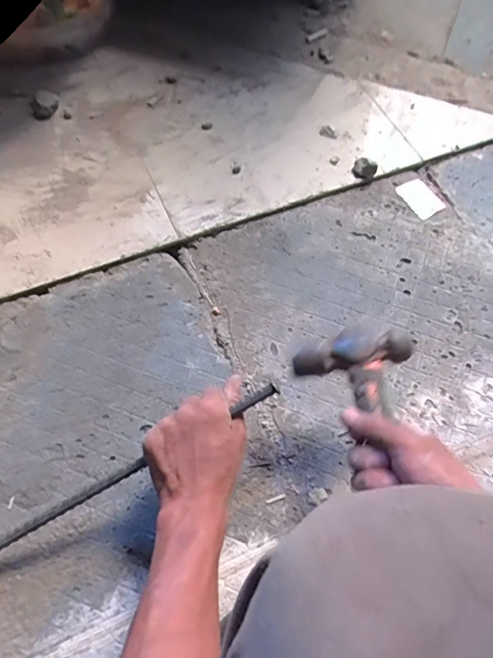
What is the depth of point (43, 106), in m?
0.75
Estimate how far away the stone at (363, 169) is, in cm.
73.0
